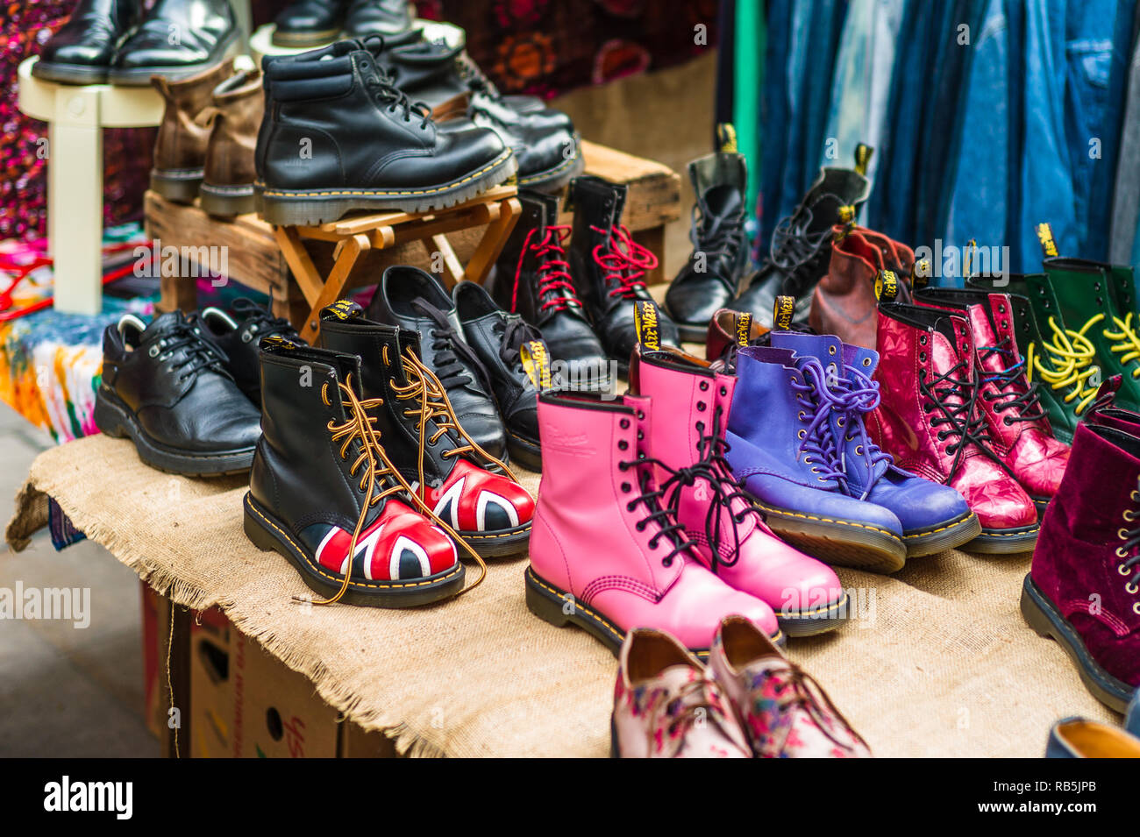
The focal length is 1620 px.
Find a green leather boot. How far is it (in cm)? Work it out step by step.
Location: (1044, 353)
Opposite edges: (1010, 273), (1072, 440)
Size in pixels = sqrt((1072 - 1010)^2 + (440 - 273)^2) = 178 px
True size ≈ 18.9 cm
Depth = focal length * true size / size in pixels = 1620 * 18.9 / 178 = 172.0 cm
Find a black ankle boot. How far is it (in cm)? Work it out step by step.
Location: (340, 489)
Opposite edges: (267, 341), (399, 605)
Size in pixels = sqrt((399 - 267)^2 + (605 - 341)^2) = 295 px
True size ≈ 27.2 cm
Depth = focal length * true size / size in pixels = 1620 * 27.2 / 295 = 149.4 cm
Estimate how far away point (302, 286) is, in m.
1.95
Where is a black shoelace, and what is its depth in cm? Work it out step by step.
Location: (716, 486)
Opposite edges: (698, 422), (730, 566)
Size in pixels = sqrt((730 - 698)^2 + (566 - 422)^2) = 148 px
True size ≈ 13.1 cm
Depth = focal length * true size / size in pixels = 1620 * 13.1 / 148 = 143.4 cm
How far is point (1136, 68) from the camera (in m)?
1.91
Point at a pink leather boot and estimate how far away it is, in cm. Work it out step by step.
Location: (725, 499)
Opposite edges: (637, 349), (809, 634)
Size in pixels = sqrt((809 - 637)^2 + (634 - 349)^2) = 333 px
True size ≈ 29.7 cm
Depth = focal length * true size / size in pixels = 1620 * 29.7 / 333 = 144.5 cm
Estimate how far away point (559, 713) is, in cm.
135.6
